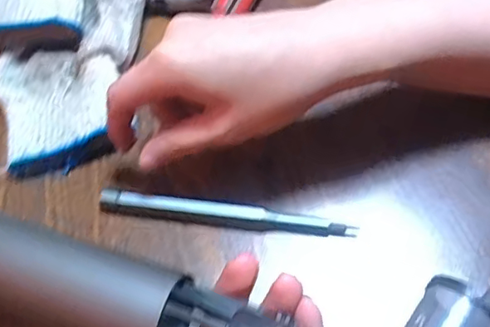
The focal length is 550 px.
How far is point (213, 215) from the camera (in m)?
0.288
